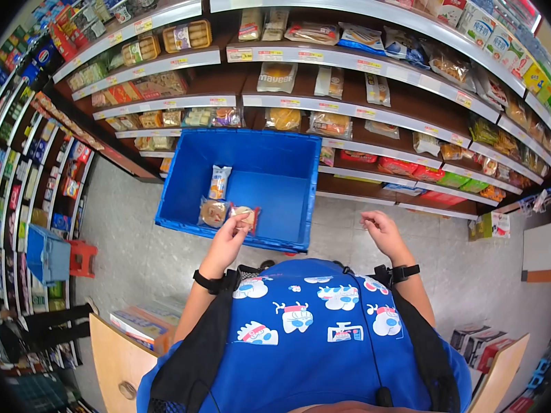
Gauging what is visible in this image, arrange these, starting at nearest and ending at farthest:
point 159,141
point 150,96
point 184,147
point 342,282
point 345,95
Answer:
1. point 342,282
2. point 345,95
3. point 150,96
4. point 184,147
5. point 159,141

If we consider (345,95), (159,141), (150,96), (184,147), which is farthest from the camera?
(159,141)

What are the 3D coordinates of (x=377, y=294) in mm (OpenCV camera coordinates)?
(152, 132, 269)

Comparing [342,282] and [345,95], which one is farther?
[345,95]

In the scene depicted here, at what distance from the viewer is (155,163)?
1.336 meters

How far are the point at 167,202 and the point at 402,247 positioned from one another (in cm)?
81.5

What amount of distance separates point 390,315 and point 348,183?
119.7 cm

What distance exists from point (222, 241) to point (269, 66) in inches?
23.52

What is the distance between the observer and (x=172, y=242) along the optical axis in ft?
4.948

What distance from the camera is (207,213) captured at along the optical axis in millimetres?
1006

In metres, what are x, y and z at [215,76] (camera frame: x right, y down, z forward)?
(-0.231, -0.495, 0.672)

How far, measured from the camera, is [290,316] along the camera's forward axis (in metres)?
0.256

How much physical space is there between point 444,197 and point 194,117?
1611mm

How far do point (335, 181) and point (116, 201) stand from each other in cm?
190.5

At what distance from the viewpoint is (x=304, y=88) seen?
1.972ft

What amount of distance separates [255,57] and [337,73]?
11.31 inches

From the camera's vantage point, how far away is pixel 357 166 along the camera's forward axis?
3.431 ft

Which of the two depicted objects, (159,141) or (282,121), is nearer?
(282,121)

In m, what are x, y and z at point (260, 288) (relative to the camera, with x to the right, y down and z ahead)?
(-0.023, 0.122, 0.299)

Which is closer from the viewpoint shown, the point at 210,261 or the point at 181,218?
the point at 210,261

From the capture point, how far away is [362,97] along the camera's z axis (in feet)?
1.865

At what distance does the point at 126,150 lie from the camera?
112.4 cm

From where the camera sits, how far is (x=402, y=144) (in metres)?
0.757
